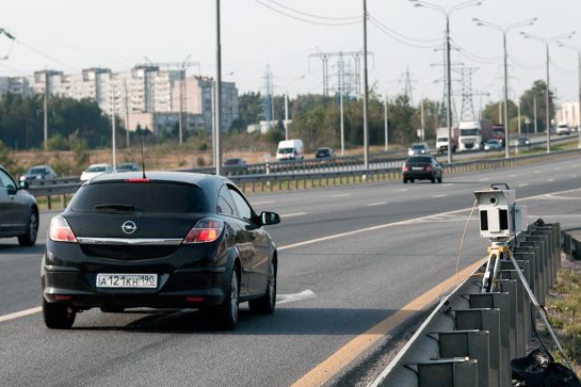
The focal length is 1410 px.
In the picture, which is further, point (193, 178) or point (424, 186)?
point (424, 186)

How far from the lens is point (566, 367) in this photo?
868 cm

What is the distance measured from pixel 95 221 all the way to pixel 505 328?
484 cm

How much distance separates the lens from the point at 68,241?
12.2 meters

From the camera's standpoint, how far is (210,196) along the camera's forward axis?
1267cm

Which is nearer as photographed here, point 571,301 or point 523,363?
point 523,363

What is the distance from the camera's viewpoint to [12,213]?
23.9 meters

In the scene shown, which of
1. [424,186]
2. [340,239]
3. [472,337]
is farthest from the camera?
[424,186]

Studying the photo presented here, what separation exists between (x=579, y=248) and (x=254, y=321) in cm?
1039

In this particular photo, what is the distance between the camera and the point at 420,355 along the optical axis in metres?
6.32

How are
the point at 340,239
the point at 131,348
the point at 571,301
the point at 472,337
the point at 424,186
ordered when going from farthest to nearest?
the point at 424,186, the point at 340,239, the point at 571,301, the point at 131,348, the point at 472,337

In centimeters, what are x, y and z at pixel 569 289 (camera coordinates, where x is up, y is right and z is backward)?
(-118, 344, -1742)

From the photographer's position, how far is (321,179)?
229 feet

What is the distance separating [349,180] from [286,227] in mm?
42194

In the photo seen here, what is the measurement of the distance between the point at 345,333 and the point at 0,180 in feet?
41.4

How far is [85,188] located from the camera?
41.7 ft

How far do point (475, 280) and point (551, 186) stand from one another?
51918mm

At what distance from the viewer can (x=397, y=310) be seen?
1433 cm

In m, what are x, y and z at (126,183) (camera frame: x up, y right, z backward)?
(0.09, -1.46, -12.50)

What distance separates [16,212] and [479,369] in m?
18.5

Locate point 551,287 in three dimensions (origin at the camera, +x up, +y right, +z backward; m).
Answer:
(-1.14, 3.16, -17.11)

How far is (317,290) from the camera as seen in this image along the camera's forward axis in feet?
54.4

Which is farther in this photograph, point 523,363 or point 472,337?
point 523,363
